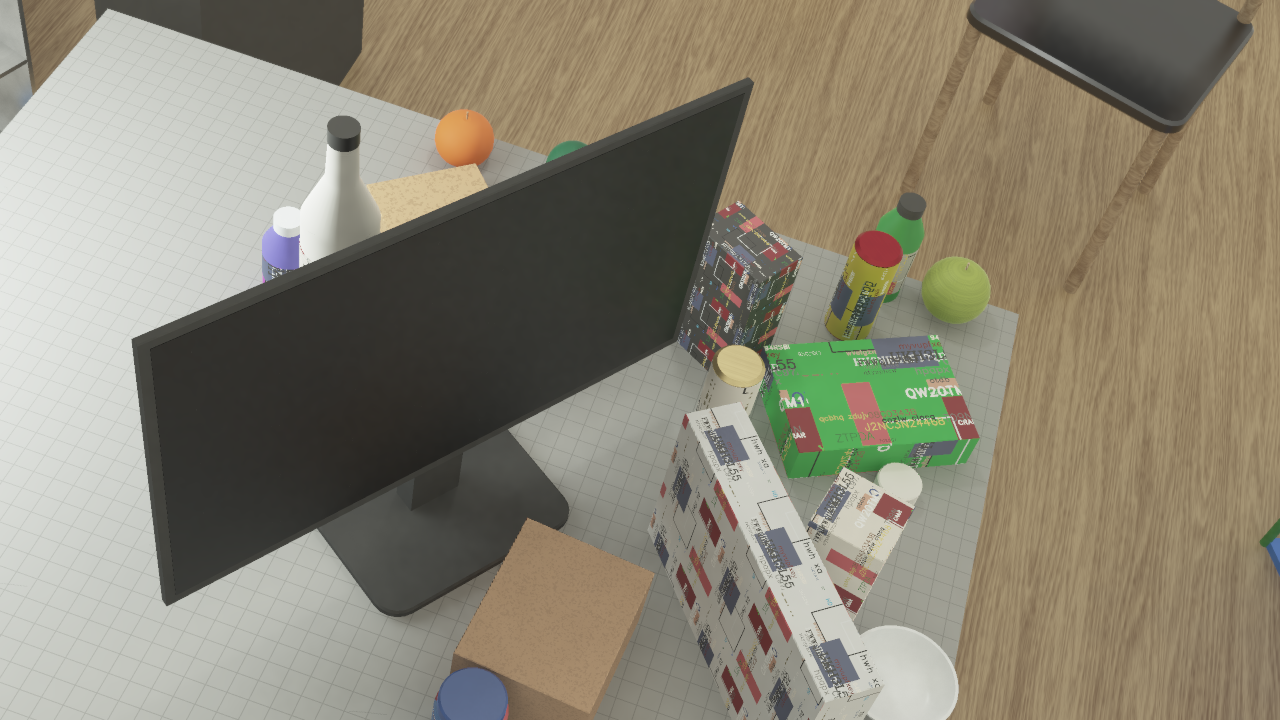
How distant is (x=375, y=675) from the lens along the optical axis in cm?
143.4

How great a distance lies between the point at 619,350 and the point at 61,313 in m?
0.574

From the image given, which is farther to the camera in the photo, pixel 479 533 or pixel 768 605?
pixel 479 533

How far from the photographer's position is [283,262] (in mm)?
1610

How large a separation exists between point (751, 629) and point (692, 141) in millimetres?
424

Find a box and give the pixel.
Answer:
(755, 580)

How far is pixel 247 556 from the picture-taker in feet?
4.512

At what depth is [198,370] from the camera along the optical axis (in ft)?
3.748

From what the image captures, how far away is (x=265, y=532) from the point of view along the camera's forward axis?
136.6cm

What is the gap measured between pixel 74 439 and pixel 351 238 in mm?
334

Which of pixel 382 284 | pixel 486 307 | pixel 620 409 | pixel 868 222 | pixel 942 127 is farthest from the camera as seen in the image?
pixel 942 127

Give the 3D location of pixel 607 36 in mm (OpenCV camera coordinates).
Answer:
(-69, -685, 3384)

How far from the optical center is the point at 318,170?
1810mm

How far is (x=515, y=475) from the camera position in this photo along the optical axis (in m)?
1.583

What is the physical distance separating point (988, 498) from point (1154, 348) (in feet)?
1.819

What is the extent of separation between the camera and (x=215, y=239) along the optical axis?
1.720 m

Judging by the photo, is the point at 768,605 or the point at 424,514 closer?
the point at 768,605

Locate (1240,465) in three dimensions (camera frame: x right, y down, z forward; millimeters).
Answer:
(1102, 194, 2931)
